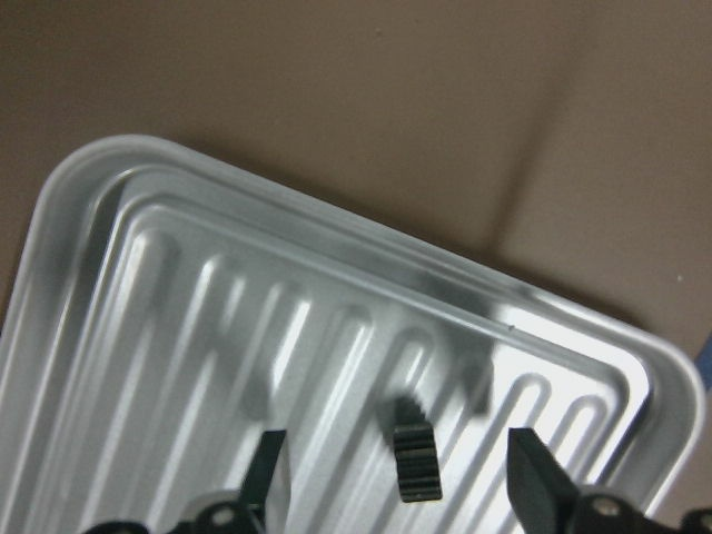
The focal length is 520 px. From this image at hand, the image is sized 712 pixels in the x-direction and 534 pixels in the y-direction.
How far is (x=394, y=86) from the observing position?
142mm

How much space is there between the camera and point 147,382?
0.159 m

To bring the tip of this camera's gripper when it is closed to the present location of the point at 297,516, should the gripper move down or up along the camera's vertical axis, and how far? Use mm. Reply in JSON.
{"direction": "down", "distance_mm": 26}

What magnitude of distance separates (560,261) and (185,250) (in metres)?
0.111

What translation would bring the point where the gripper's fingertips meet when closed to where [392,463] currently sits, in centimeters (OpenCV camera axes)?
(-0.1, 0.6, 0.9)

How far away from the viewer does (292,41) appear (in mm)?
139

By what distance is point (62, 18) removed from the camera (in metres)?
0.136

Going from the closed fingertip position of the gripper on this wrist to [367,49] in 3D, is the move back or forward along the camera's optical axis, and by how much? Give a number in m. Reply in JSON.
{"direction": "back", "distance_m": 0.020}

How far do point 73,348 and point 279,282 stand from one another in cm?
6.5

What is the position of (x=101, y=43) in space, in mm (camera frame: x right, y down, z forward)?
(-68, -60, 137)

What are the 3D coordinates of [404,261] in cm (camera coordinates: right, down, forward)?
(1.4, -0.2, 15.2)

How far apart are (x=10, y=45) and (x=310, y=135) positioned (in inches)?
3.27

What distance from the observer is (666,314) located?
161 mm

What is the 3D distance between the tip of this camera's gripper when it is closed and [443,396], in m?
0.023

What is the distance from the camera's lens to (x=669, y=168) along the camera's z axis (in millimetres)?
150

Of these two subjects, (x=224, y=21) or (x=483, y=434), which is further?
(x=483, y=434)

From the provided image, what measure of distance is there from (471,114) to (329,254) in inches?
2.21

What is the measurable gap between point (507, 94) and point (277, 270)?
8.2cm

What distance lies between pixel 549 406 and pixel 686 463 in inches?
2.19

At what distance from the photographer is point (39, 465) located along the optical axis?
0.539 feet

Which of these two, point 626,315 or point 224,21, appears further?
point 626,315

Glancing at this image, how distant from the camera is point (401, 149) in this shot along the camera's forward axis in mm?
146

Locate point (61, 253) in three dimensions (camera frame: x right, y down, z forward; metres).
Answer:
(-0.082, -0.004, 0.143)

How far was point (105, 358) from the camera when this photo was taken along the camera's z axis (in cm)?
15.7
